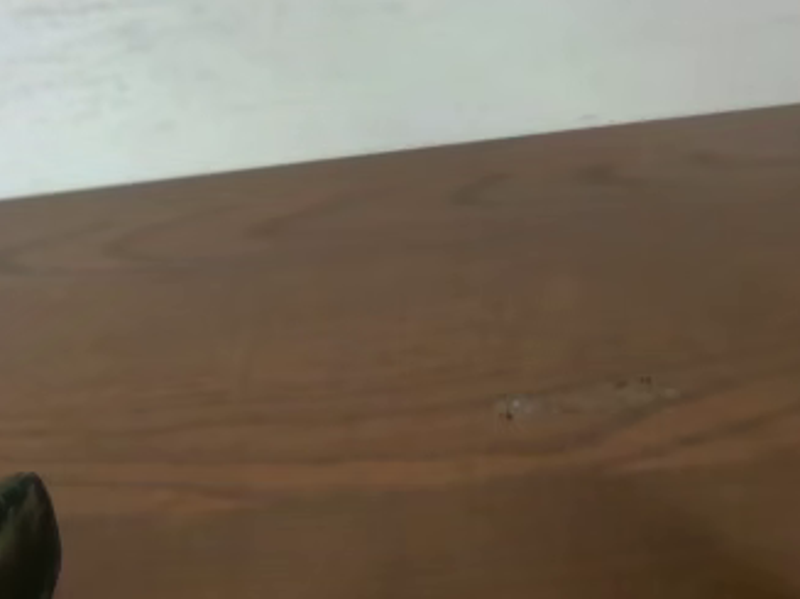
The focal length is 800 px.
**Question:** How far ahead of the fingertips is the wooden side board located at (x=448, y=404), measured along the gripper's pointing direction?
**Answer:** About 22.8 cm, forward only.

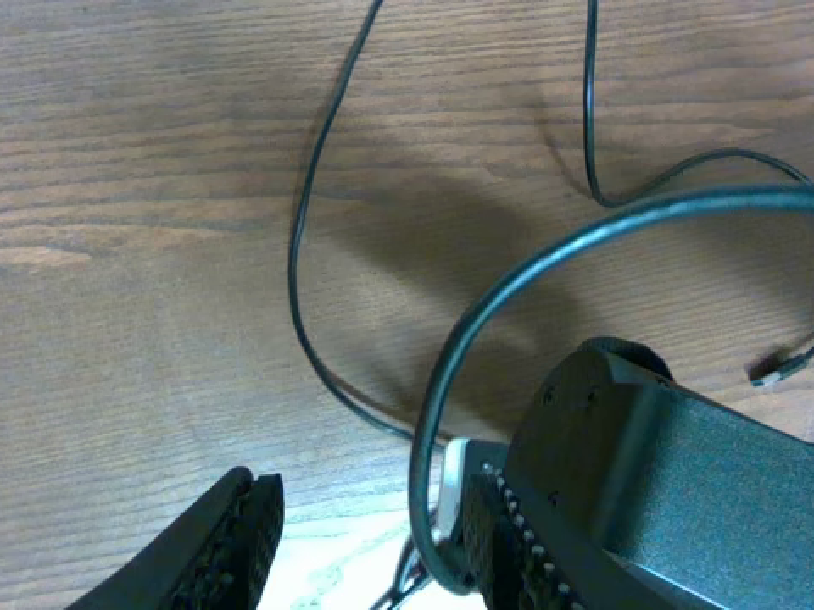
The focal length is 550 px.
**Question:** How far ahead of the fingertips is the small connector located at (x=791, y=365), measured along the gripper's pointing direction?
**Answer:** About 22.8 cm, forward only.

